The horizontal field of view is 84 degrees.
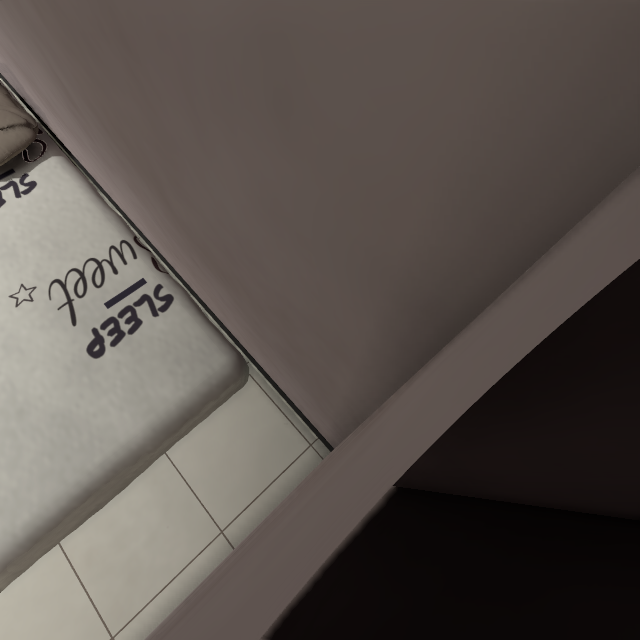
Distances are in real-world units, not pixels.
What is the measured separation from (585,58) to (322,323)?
0.779 ft

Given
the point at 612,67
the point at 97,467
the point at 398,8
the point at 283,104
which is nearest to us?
the point at 612,67

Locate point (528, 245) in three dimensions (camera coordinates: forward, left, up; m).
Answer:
(0.100, -0.059, 0.021)

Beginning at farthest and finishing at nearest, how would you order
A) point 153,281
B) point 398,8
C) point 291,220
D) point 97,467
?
1. point 153,281
2. point 97,467
3. point 291,220
4. point 398,8

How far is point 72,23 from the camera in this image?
0.29 meters

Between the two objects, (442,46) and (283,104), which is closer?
(442,46)

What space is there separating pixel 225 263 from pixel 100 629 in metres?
0.93

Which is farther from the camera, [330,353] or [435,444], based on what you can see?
[330,353]

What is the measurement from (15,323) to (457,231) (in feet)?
3.82

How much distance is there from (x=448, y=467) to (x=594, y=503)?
0.431 ft

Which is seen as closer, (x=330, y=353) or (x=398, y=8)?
(x=398, y=8)

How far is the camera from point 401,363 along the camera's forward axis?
22.2cm

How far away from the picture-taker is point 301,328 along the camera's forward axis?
0.36 metres

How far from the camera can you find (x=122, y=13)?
0.20 metres

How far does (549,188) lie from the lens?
8.6 cm

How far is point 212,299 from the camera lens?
800 mm

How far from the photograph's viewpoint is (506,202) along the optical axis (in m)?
0.10

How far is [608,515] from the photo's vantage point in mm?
156

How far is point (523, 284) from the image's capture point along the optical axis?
0.06 m

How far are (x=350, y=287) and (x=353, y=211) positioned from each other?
2.34 inches

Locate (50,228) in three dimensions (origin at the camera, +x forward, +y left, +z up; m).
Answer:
(1.045, 0.797, 0.271)

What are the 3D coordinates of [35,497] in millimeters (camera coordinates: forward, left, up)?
(764, 616, -384)

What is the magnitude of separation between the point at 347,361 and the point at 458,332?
161 mm
